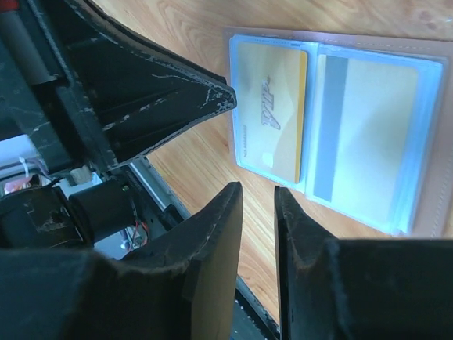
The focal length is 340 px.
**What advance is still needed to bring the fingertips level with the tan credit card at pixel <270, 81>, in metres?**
0.087

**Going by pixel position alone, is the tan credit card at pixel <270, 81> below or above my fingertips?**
above

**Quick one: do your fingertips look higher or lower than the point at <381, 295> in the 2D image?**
higher

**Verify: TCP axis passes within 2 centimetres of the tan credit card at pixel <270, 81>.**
yes

